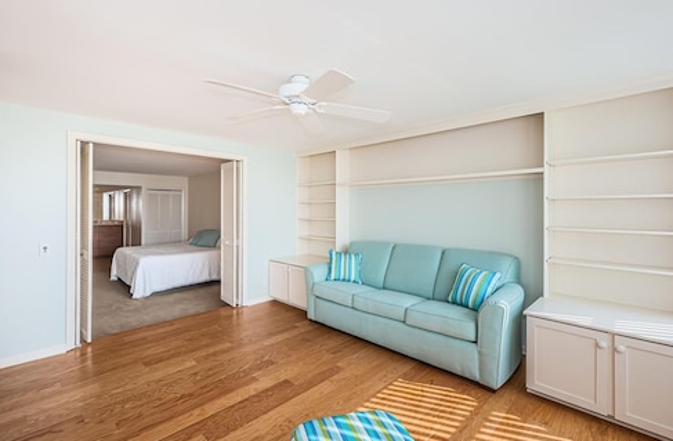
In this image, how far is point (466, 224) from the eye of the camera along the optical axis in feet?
11.8

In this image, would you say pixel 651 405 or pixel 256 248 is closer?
pixel 651 405

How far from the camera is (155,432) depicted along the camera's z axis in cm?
201

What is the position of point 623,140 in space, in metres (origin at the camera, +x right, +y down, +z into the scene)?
(2.24, -0.64, 2.67)

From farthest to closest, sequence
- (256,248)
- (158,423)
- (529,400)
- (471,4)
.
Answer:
(256,248), (529,400), (158,423), (471,4)

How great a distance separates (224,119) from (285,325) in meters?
2.44

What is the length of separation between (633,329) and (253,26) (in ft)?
9.53

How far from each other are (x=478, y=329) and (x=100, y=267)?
8231mm

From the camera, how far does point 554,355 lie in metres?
2.43

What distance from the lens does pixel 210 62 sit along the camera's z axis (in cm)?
200

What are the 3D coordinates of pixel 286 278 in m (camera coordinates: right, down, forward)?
(-0.73, 0.81, 4.60)

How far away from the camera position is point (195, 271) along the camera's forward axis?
574 centimetres

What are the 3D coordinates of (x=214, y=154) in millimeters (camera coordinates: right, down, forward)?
(-1607, -873, 4127)

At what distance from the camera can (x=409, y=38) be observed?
1.78 meters

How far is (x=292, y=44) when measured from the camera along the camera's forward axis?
180 cm

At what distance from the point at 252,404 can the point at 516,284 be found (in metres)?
2.50

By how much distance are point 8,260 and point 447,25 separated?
386 centimetres

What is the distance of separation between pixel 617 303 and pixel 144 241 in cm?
895

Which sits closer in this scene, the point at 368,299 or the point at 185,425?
the point at 185,425

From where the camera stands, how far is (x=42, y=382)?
2.50 m

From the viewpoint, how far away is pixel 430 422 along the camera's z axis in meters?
2.24

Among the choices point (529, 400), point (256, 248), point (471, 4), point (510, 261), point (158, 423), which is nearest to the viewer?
point (471, 4)

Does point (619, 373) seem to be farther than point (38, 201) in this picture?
No
